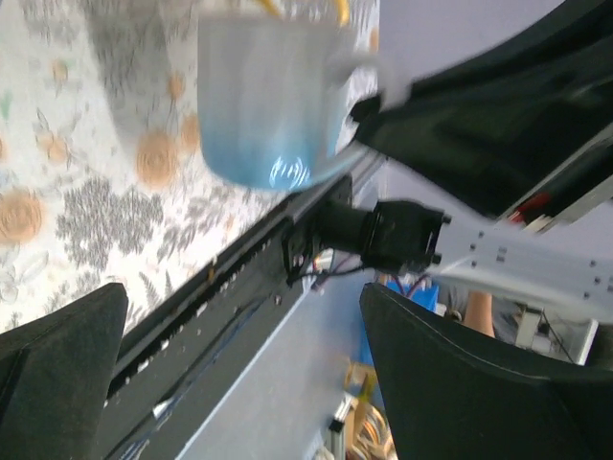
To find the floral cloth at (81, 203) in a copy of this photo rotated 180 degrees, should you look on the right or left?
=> Right
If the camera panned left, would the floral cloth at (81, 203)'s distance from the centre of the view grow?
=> No
